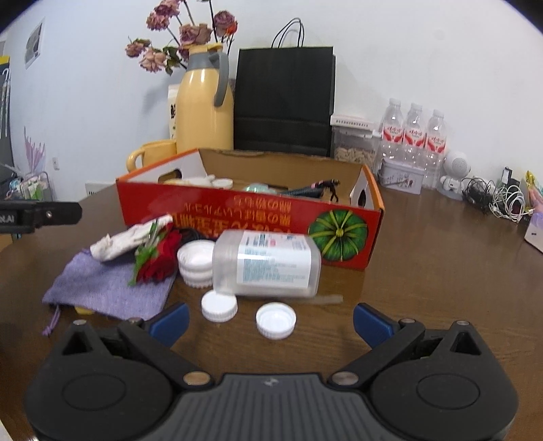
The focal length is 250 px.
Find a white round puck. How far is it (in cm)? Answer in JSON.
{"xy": [276, 319], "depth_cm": 18.2}
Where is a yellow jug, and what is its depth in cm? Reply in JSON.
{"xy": [204, 103], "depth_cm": 46.2}
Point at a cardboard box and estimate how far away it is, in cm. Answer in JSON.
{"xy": [343, 228], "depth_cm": 23.3}
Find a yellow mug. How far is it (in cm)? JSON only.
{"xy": [153, 152], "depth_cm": 51.6}
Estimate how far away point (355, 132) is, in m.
0.50
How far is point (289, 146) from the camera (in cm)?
58.9
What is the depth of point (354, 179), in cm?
41.7
